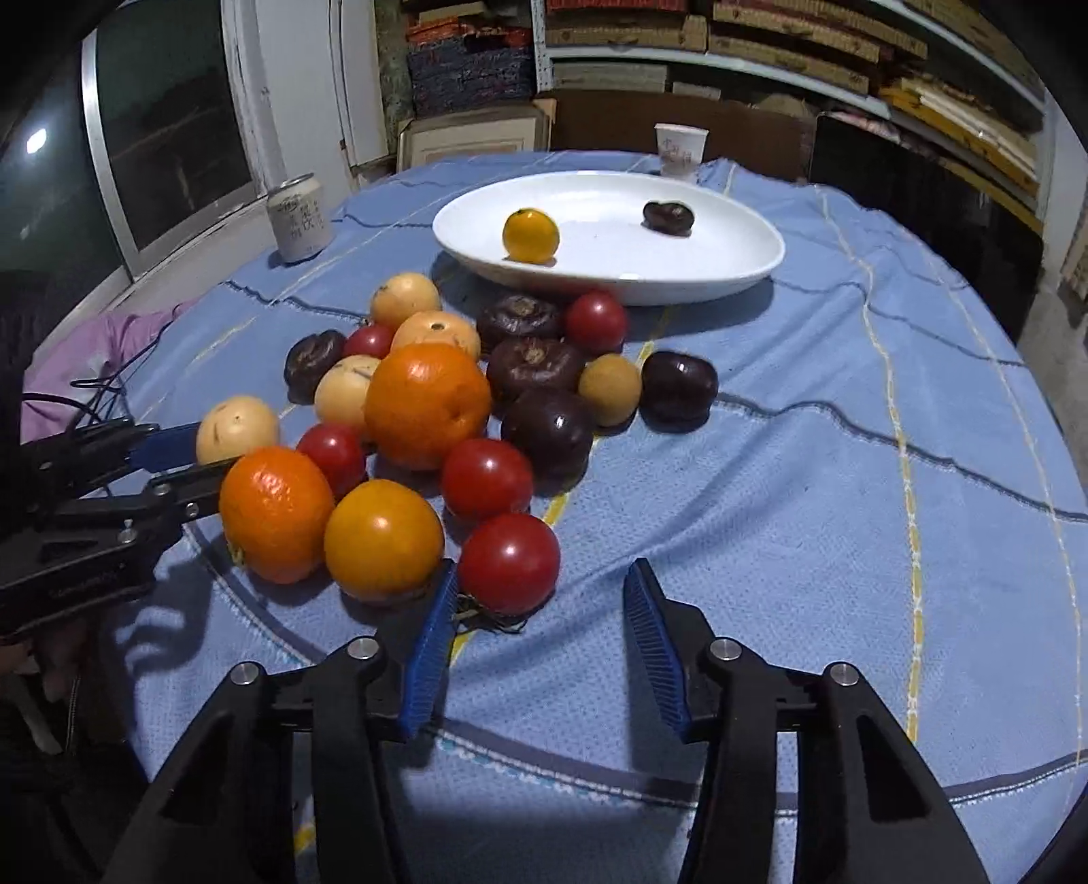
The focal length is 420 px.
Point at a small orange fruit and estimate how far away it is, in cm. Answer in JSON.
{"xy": [531, 235], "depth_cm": 23.9}
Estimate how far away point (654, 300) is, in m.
0.204
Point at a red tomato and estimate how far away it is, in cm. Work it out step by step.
Location: (508, 563)
Edge pixels: (476, 603), (546, 525)
Span in the image = sqrt((546 - 476)**2 + (603 - 525)**2) = 105 px
Physical span ~ 2.9 cm
Distance = focal length * physical span / span in the image = 420 * 2.9 / 105 = 11.6 cm
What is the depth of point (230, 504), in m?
0.099
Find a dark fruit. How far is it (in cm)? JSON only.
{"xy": [668, 216], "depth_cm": 28.4}
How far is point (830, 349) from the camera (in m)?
0.202
